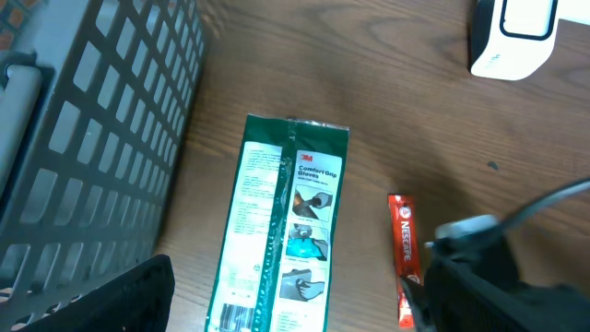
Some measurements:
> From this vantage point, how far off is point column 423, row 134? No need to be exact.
416 millimeters
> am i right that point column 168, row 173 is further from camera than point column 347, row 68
no
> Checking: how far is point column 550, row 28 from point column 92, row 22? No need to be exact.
512 millimeters
